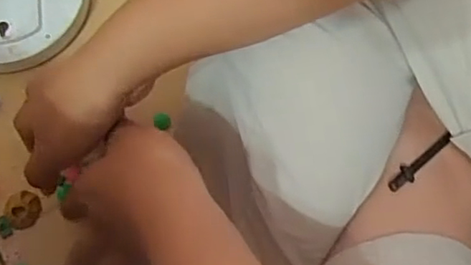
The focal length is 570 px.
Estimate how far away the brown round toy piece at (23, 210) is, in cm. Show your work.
Opposite edges: (23, 190), (23, 230)
Real size ≈ 3.1 cm
Apparent size = 230 - 190 = 40 px
Depth = focal length * real size / apparent size = 570 * 3.1 / 40 = 44.2 cm
